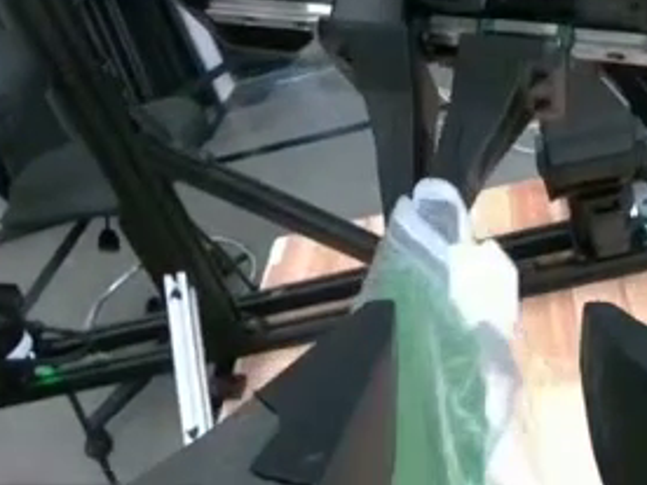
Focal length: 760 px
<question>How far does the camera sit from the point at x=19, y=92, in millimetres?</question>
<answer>It's roughly 1771mm from the lens.</answer>
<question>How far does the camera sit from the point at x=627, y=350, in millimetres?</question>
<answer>It's roughly 85mm from the lens.</answer>
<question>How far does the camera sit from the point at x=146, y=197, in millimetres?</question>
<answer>It's roughly 628mm from the lens.</answer>
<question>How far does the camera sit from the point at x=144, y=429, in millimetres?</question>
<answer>It's roughly 1808mm from the lens.</answer>
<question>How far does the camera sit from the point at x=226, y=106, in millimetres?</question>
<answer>It's roughly 3358mm from the lens.</answer>
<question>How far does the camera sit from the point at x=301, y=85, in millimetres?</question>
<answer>It's roughly 3355mm from the lens.</answer>
